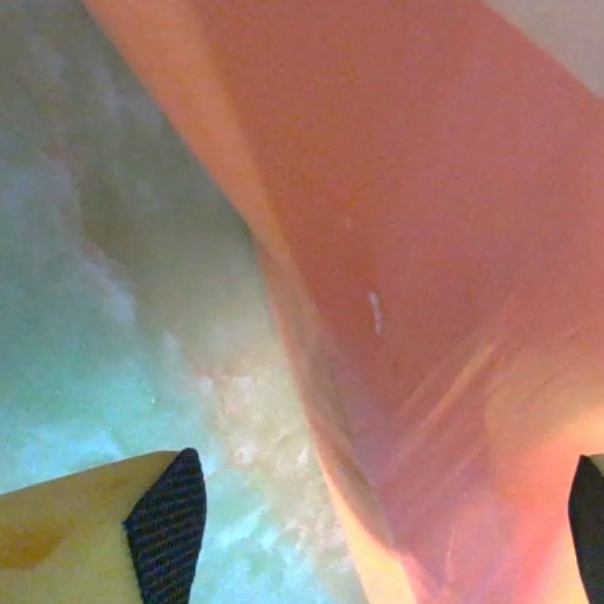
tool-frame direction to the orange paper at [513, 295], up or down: down
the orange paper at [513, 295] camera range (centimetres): 18.7
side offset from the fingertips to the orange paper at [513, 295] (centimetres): 3.6 to the right
